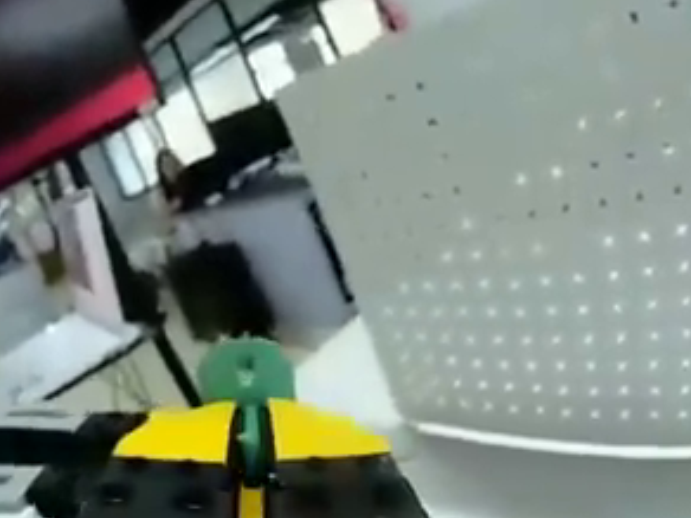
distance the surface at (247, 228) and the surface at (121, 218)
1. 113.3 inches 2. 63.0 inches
1. 113.3 inches
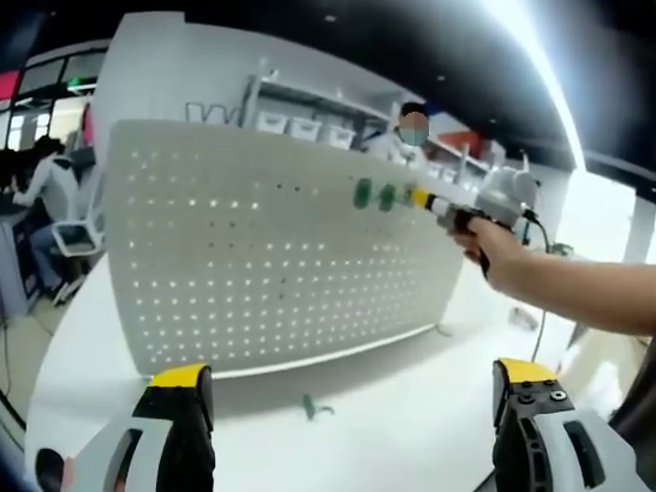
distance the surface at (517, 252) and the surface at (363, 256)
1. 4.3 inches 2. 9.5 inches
2. 9.5 inches
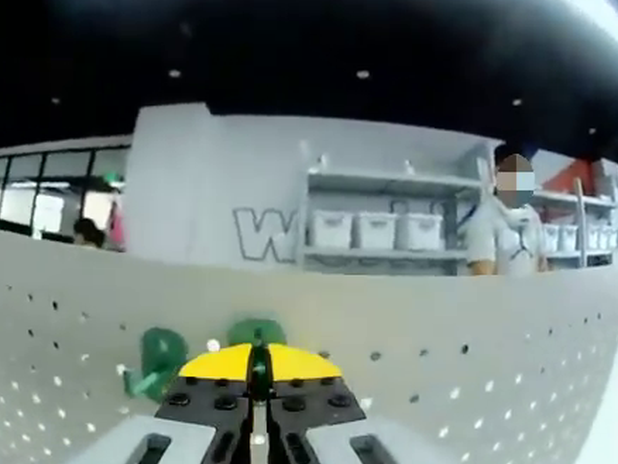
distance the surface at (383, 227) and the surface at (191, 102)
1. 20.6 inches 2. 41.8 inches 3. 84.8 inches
3. 84.8 inches
